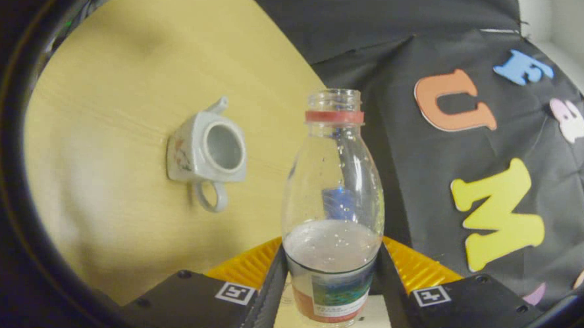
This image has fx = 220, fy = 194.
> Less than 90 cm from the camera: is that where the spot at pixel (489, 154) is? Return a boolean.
true
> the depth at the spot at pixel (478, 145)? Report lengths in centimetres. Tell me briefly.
Estimated at 50.7 cm.
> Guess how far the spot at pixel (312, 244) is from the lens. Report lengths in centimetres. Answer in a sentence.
The camera is 10.1 cm from the spot at pixel (312, 244).
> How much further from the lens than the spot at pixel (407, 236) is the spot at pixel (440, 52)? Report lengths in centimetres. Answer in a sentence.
My estimate is 14.5 cm.
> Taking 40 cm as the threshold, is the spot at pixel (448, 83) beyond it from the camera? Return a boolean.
true
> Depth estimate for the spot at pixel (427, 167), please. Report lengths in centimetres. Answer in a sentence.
The spot at pixel (427, 167) sits about 58.2 cm away.
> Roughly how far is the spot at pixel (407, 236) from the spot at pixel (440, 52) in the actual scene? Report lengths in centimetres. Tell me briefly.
Estimated: 96.3 cm.
